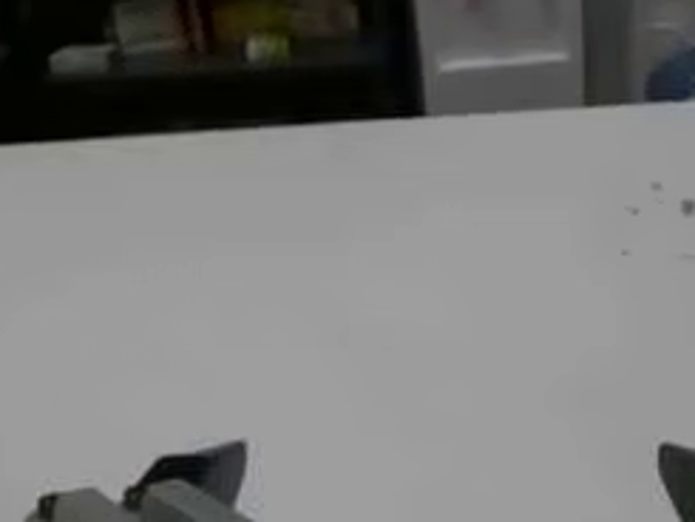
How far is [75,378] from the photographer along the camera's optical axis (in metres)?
0.448

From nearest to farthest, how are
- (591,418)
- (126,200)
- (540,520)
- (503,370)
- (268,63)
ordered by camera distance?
(540,520) < (591,418) < (503,370) < (126,200) < (268,63)

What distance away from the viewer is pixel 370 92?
2.072 metres

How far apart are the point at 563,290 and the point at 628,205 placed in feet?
0.302

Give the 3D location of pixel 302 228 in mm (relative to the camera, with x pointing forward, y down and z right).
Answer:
(542, -19, -25)

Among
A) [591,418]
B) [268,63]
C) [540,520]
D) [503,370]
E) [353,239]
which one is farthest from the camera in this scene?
[268,63]

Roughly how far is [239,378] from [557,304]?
0.153 m

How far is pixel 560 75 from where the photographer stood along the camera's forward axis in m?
1.671

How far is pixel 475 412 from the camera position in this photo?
1.260 ft

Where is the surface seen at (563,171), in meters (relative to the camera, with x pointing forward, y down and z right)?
(0.555, -0.054, 0.131)

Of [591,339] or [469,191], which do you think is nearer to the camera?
[591,339]

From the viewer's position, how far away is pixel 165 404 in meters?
0.422

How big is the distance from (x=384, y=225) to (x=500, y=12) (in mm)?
1221

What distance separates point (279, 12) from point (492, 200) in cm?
149.0

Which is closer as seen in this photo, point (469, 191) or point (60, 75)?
point (469, 191)

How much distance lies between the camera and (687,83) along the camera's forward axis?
1.710 m

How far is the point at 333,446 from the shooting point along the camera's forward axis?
0.381 metres

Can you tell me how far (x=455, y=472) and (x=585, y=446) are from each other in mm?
52

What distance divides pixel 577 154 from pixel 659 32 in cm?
128.8

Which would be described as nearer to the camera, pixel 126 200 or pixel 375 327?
pixel 375 327

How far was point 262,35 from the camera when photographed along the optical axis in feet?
6.179

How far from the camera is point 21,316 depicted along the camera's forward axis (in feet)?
1.655

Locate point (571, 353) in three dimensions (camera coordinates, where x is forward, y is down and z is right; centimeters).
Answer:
(40.7, 4.1, 10.0)
